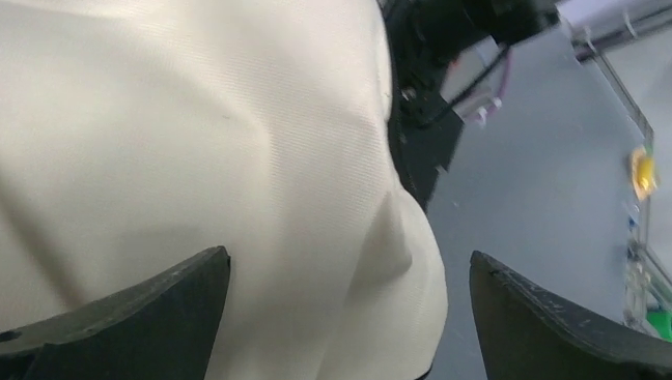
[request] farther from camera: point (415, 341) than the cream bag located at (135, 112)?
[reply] Yes
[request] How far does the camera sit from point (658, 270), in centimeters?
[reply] 63.3
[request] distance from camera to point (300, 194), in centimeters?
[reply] 17.5
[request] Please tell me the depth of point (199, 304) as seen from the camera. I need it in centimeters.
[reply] 12.6
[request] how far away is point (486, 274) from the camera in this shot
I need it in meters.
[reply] 0.123
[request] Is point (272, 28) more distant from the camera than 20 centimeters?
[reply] No
